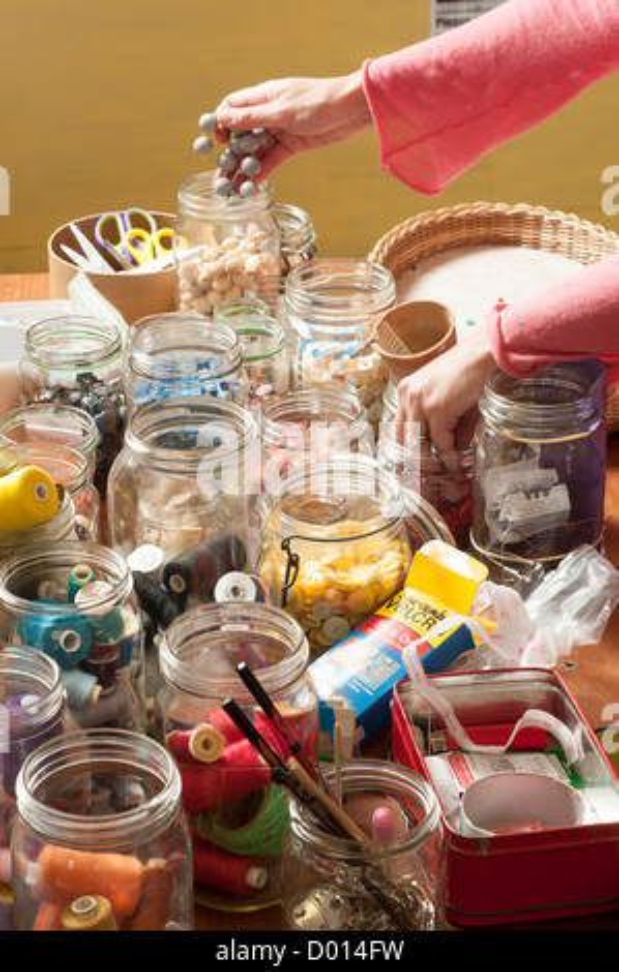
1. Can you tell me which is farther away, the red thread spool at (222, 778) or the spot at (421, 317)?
spot at (421, 317)
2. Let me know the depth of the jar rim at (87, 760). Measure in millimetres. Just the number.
1034
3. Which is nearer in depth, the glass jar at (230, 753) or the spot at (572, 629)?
glass jar at (230, 753)
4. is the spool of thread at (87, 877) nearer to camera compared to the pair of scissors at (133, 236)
yes
